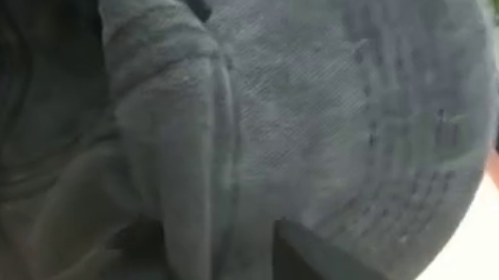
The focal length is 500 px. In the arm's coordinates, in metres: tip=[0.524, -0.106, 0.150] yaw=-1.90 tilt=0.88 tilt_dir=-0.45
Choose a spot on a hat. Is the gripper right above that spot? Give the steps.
Hat: at (187, 208)
Where the gripper would land: (233, 239)
Error right in the image ≈ -0.013 m
Error up in the image ≈ -0.002 m
Image right, in the arm's axes = (cos(yaw), sin(yaw)) = (cos(-1.90), sin(-1.90)) = (-0.323, -0.946)
Image up, in the arm's axes = (-sin(yaw), cos(yaw)) = (0.946, -0.323)
Move = error right · image right + error up · image up = -0.013 · (-0.323, -0.946) + (-0.002) · (0.946, -0.323) = (0.002, 0.013) m
Goal = tip + move = (0.524, -0.106) + (0.002, 0.013) = (0.526, -0.093) m
Distance to move = √(0.002² + 0.013²) = 0.013 m
Lined up (within 0.02 m)? 0.013 < 0.02, so yes
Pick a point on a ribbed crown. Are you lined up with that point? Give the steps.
Ribbed crown: at (42, 130)
Where the gripper would land: (233, 239)
Error right in the image ≈ -0.045 m
Error up in the image ≈ 0.029 m
Image right, in the arm's axes = (cos(yaw), sin(yaw)) = (cos(-1.90), sin(-1.90)) = (-0.323, -0.946)
Image up, in the arm's axes = (-sin(yaw), cos(yaw)) = (0.946, -0.323)
Move = error right · image right + error up · image up = -0.045 · (-0.323, -0.946) + 0.029 · (0.946, -0.323) = (0.042, 0.033) m
Goal = tip + move = (0.524, -0.106) + (0.042, 0.033) = (0.566, -0.073) m
Distance to move = √(0.042² + 0.033²) = 0.053 m
Lined up (within 0.02 m)? 0.053 ≥ 0.02, so no
